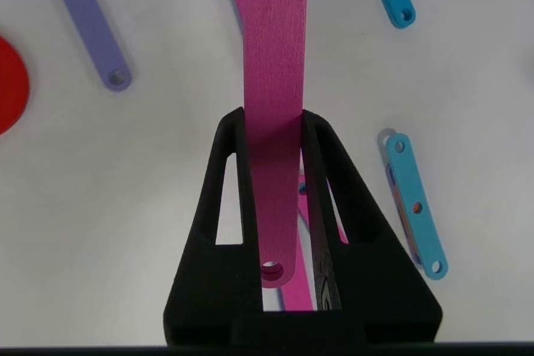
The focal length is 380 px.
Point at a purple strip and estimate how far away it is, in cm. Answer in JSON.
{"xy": [89, 21], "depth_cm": 23.3}
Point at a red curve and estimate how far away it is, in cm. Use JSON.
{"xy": [12, 86], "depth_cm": 22.2}
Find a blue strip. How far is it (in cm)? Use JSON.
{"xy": [415, 206], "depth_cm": 29.6}
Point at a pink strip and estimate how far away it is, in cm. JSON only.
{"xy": [275, 47], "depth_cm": 11.7}
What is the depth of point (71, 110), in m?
0.23
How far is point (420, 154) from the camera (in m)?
0.30
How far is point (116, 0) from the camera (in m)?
0.24
